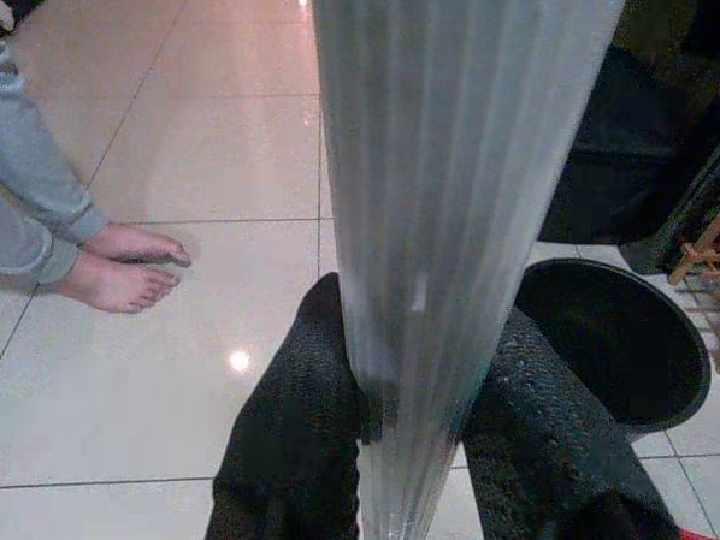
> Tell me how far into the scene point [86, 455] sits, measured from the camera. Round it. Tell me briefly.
78cm, roughly.
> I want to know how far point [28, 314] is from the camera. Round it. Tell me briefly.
94cm, roughly.
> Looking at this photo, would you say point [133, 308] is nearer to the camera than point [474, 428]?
No.
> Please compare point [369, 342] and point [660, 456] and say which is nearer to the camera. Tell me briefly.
The nearer one is point [369, 342].
